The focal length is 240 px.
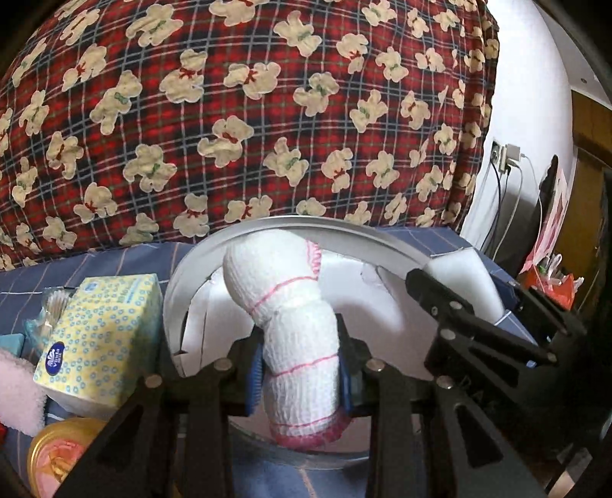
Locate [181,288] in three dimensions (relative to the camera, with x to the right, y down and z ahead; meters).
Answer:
(-0.105, 0.024, 0.188)

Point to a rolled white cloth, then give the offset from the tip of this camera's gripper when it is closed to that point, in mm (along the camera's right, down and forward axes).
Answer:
[297, 330], offset (-1, -9, -43)

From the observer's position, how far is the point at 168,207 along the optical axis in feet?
0.97

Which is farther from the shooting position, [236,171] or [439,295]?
[236,171]

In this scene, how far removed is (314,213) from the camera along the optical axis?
0.41 m

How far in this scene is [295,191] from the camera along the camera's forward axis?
371mm

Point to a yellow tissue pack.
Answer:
[103,337]

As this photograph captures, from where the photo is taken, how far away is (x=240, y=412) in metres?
0.06

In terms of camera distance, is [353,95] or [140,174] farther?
[353,95]

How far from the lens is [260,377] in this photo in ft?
0.27

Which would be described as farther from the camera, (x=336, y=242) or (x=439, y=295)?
(x=336, y=242)

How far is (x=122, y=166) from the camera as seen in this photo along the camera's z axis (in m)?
0.23

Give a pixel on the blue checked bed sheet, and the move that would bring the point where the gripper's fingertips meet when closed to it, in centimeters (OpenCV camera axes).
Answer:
[114,261], offset (-27.5, -3.6, 13.9)

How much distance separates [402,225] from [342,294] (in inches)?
12.45

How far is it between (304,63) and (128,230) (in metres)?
0.36

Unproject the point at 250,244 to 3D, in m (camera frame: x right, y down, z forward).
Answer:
(-0.023, -0.008, 0.106)

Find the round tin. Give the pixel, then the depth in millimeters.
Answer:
(383, 236), 282 millimeters

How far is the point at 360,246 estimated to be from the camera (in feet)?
1.01

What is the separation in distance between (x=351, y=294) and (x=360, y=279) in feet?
0.10

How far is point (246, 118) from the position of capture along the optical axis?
267 mm

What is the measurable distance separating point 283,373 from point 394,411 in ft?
0.14
